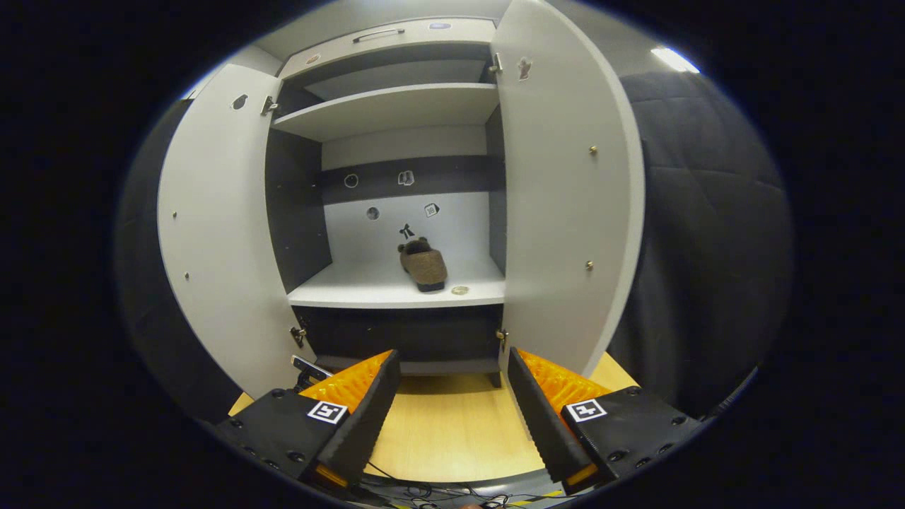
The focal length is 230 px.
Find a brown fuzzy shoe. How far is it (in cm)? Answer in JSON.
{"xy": [419, 259], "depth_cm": 42.9}
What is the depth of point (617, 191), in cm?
11.2
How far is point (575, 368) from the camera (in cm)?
17.2
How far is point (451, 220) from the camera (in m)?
0.635
